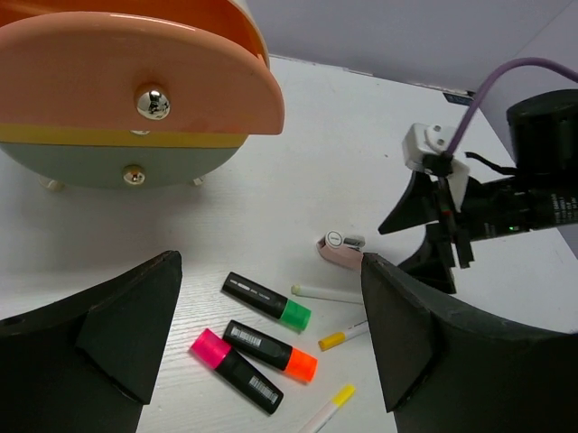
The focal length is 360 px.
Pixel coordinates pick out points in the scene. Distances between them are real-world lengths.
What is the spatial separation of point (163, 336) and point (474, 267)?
22.55 inches

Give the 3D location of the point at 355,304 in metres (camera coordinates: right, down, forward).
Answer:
(0.094, 0.108, 0.453)

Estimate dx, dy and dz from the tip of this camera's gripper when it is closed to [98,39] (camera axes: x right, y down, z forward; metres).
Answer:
(-0.091, -0.112, 0.035)

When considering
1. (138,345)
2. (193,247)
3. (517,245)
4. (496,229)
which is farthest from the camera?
(517,245)

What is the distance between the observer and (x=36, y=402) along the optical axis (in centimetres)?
6.6

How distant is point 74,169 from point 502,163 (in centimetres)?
82.7

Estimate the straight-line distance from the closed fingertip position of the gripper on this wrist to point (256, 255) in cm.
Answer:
28.8

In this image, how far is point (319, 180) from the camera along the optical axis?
539 millimetres

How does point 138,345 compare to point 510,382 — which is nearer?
point 510,382

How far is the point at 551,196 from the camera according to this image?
0.309 m

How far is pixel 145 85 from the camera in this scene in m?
0.215

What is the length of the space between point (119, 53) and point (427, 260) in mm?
303

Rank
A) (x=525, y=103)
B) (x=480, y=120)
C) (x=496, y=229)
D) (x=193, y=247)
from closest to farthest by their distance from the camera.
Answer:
(x=525, y=103) < (x=496, y=229) < (x=193, y=247) < (x=480, y=120)

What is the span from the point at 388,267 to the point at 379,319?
0.018 metres

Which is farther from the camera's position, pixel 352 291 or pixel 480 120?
pixel 480 120

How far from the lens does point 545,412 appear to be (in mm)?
50

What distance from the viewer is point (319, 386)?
38.3 centimetres

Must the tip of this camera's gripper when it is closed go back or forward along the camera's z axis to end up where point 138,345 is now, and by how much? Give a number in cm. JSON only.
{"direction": "back", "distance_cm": 4.3}

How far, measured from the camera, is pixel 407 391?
0.306 ft

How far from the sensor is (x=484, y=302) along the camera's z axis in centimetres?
54.3

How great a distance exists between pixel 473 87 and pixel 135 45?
96.2 centimetres

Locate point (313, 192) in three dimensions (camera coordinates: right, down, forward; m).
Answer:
(0.047, -0.040, 0.523)

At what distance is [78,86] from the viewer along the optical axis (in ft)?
0.669

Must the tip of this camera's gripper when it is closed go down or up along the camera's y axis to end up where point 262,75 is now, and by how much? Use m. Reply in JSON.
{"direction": "up", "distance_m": 0.115}

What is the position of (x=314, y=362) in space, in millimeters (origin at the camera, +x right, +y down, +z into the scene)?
(35, 154, 381)

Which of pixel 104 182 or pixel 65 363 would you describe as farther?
pixel 104 182

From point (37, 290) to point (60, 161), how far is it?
124 mm
